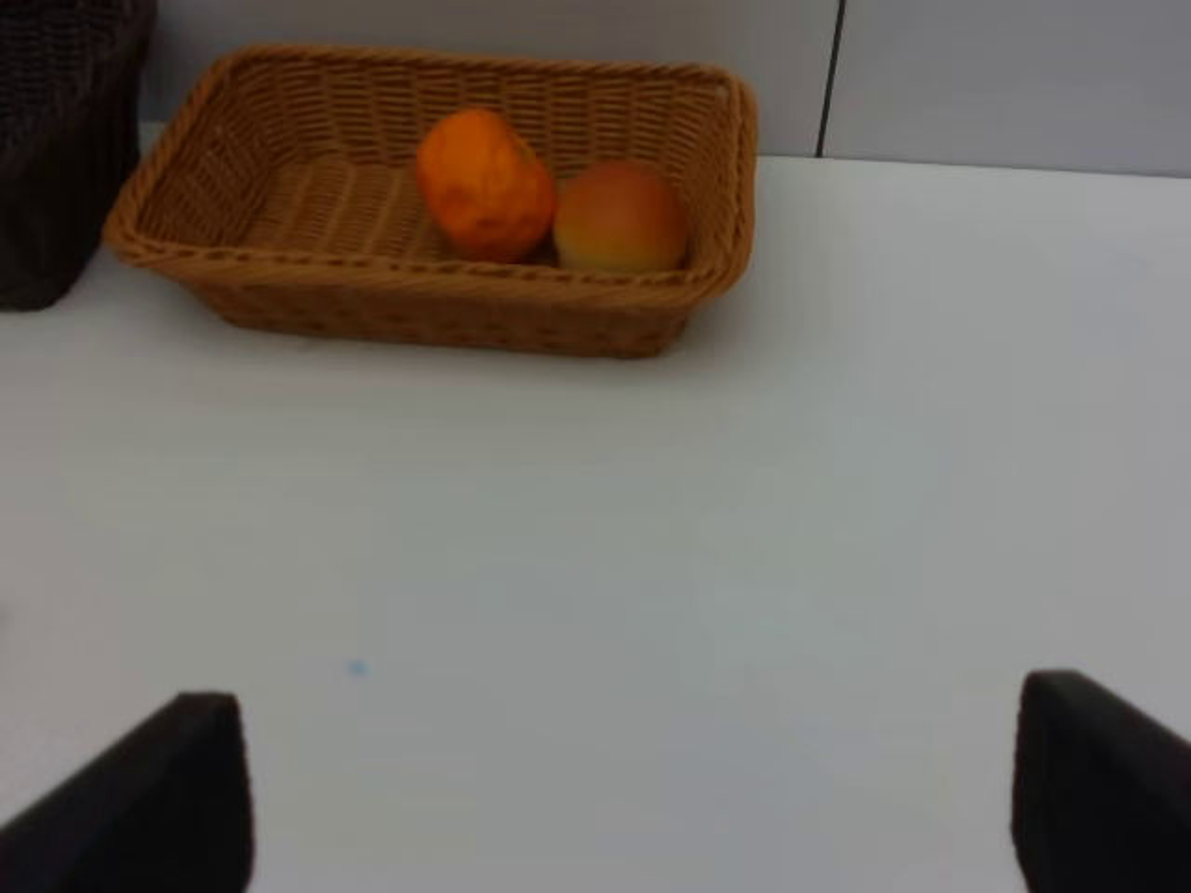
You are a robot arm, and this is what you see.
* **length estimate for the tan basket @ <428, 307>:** 0.27 m
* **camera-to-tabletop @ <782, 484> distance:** 0.45 m
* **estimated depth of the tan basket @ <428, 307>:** 0.48 m
